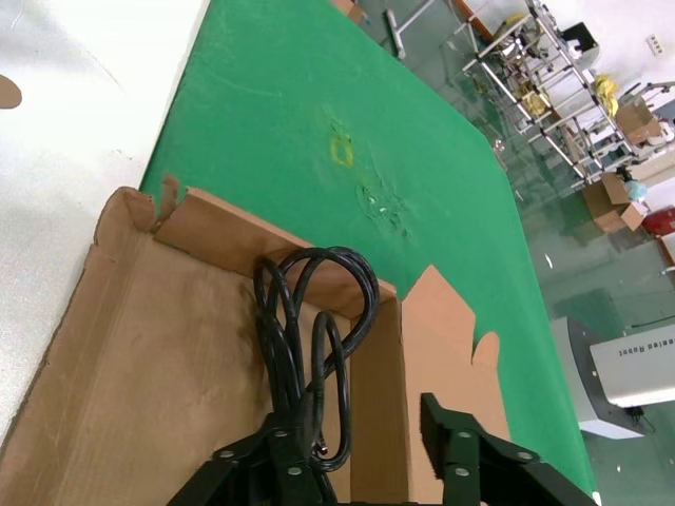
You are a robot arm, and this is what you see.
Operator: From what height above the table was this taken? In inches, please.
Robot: 9.9in
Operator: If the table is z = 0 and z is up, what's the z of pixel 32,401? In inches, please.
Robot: 2.0in
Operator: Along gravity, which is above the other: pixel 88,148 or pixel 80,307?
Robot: Pixel 80,307
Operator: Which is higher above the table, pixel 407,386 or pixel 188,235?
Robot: Pixel 407,386
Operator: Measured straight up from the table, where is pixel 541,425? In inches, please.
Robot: 0.0in
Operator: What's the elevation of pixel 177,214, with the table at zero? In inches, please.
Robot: 1.6in
